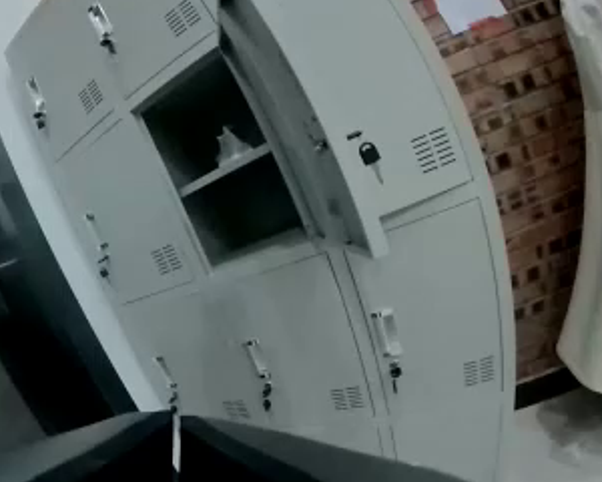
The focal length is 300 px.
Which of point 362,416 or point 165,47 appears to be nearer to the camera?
point 165,47

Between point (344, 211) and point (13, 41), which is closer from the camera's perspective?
point (344, 211)

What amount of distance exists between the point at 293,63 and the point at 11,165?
2.495 feet

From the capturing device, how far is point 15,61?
1.869ft

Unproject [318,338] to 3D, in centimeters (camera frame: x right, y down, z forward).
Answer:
(4.4, 21.0, 66.9)

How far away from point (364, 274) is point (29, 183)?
87.0 cm

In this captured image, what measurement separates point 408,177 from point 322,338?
36.4 cm

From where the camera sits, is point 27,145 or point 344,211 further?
point 27,145

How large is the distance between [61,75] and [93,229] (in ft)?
1.441

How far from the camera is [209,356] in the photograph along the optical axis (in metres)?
0.723

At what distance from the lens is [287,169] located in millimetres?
588

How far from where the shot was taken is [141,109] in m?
0.603

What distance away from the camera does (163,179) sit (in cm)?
62.6

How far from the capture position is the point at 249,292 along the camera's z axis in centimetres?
66.3

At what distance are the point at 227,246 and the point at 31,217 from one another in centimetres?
56.8

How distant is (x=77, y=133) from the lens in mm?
613

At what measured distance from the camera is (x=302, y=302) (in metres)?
0.653

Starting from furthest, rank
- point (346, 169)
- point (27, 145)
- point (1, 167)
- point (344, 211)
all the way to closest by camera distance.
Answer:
point (27, 145) > point (1, 167) > point (344, 211) > point (346, 169)

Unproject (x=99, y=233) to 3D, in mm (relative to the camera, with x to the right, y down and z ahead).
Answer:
(-523, -28, 679)

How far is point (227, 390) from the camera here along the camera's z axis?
0.743 meters

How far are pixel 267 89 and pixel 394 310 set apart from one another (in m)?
0.467

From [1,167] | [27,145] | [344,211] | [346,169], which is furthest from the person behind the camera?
[27,145]

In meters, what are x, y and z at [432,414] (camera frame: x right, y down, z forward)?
(0.332, 0.387, 0.679)
